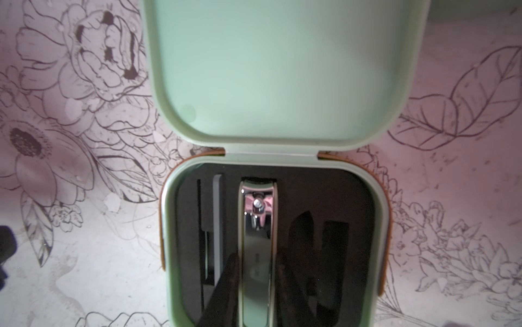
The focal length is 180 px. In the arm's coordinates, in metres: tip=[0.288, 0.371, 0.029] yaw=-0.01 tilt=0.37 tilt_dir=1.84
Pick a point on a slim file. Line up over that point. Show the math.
Slim file: at (217, 226)
Spot straight below the gripper: (258, 264)
Offset right in the image ≈ -0.021 m
Offset up in the image ≈ 0.018 m
Image right, in the arm's axes = (cos(yaw), sin(yaw)) = (cos(-0.01), sin(-0.01)) = (1.000, -0.010)
Image up, in the arm's axes = (-sin(yaw), cos(yaw)) = (0.010, 1.000)
Move = offset right · image right + offset up · image up = -0.021 · (1.000, -0.010) + 0.018 · (0.010, 1.000) = (-0.021, 0.018) m
New position = tip + move = (0.288, 0.371) + (-0.021, 0.018) = (0.267, 0.389) m
Length of the move = √((-0.021)² + 0.018²) = 0.028 m
Lined up to begin with (within 0.02 m)? 0.028 ≥ 0.02, so no
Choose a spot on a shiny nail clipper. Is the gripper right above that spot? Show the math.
Shiny nail clipper: at (257, 241)
Spot straight below the gripper: (258, 264)
Offset right in the image ≈ 0.000 m
Offset up in the image ≈ 0.014 m
Image right, in the arm's axes = (cos(yaw), sin(yaw)) = (cos(-0.01), sin(-0.01)) = (1.000, -0.010)
Image up, in the arm's axes = (-sin(yaw), cos(yaw)) = (0.010, 1.000)
Move = offset right · image right + offset up · image up = 0.000 · (1.000, -0.010) + 0.014 · (0.010, 1.000) = (0.000, 0.014) m
New position = tip + move = (0.288, 0.371) + (0.000, 0.014) = (0.288, 0.385) m
Length of the move = √(0.000² + 0.014²) = 0.014 m
Lined up (within 0.02 m)? 0.014 < 0.02, so yes
